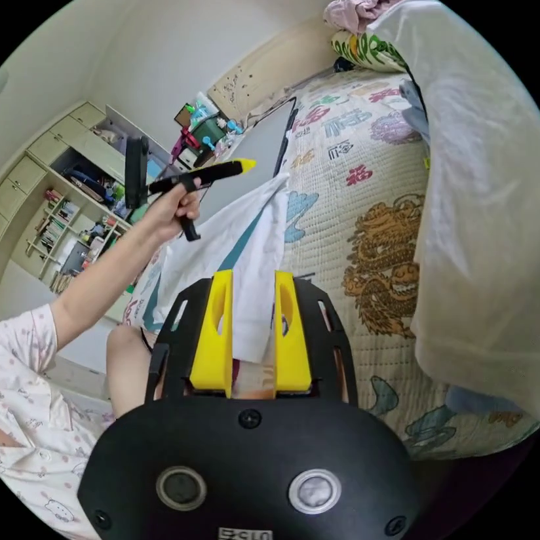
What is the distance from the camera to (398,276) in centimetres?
23.6

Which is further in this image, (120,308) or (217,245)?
(120,308)

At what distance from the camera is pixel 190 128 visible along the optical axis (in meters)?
2.416

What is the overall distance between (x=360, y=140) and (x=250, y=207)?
0.401 metres

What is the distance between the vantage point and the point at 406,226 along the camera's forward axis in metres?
0.261

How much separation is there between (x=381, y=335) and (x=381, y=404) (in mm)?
90

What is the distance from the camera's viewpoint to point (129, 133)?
272.2 centimetres

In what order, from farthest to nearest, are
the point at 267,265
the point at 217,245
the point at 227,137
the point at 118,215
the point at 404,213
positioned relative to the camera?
the point at 118,215 > the point at 227,137 > the point at 217,245 > the point at 267,265 > the point at 404,213

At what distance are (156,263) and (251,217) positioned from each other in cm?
97.5

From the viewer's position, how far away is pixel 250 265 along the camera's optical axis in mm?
427

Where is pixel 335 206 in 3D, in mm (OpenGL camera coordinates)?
(145, 139, -385)

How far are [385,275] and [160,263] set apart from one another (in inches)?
48.31

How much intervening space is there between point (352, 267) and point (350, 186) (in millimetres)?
222

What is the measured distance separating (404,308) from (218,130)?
3444 millimetres

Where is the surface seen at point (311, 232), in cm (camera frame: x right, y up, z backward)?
(9.1, 8.1, -39.7)

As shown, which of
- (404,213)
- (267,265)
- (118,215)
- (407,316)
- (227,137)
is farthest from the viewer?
(118,215)

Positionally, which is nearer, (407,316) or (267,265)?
(407,316)

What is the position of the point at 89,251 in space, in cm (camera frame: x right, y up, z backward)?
(-342.1, 40.6, -247.8)

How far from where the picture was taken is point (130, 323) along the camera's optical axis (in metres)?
0.913

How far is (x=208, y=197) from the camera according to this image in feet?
3.352

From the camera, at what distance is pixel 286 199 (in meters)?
0.511

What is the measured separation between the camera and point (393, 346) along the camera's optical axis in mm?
198

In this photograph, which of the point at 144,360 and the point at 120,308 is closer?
the point at 144,360
